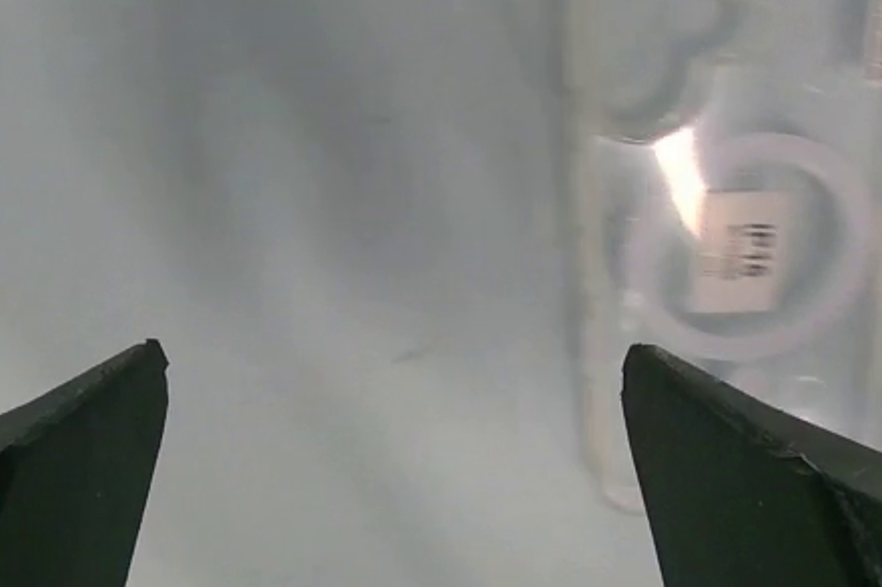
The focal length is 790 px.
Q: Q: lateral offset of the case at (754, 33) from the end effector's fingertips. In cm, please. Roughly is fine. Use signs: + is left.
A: -8
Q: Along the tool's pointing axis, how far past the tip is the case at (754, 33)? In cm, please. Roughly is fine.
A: 7
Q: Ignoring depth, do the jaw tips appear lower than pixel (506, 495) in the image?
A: no
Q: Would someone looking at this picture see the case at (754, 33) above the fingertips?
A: yes
